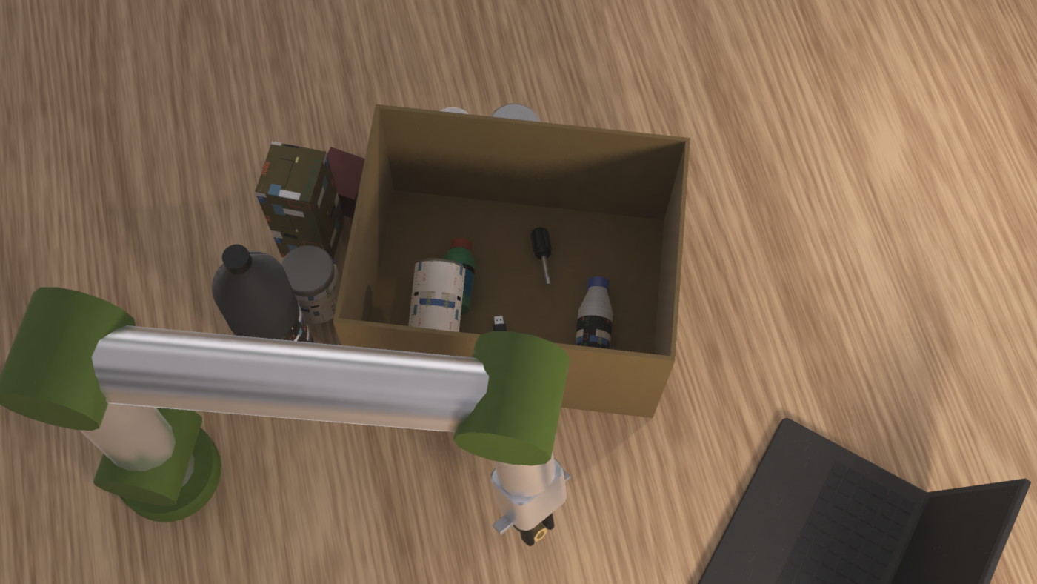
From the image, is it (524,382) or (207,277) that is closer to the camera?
(524,382)

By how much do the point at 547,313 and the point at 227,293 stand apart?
463 mm

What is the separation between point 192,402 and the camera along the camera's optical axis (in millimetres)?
1119

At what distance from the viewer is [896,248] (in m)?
1.659

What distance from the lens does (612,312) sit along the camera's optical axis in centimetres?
161.2

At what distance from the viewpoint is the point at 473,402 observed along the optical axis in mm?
1148

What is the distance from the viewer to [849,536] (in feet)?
4.868

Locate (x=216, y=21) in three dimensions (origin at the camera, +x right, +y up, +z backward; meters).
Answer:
(-0.464, 0.415, -1.801)

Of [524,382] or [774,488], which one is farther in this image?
[774,488]

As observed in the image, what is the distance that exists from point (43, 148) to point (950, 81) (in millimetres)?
1352

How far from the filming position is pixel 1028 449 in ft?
5.066

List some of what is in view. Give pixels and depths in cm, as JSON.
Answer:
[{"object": "nut", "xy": [539, 531], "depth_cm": 139.9}, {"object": "jar", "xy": [313, 281], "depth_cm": 151.5}]

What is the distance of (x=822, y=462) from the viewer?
152.1cm

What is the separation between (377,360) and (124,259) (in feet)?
2.144

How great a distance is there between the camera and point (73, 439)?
5.035ft

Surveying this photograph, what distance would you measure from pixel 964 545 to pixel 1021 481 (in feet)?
0.323

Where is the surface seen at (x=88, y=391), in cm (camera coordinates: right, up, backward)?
(-39.8, -9.2, -108.6)

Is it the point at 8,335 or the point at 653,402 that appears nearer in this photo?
the point at 653,402
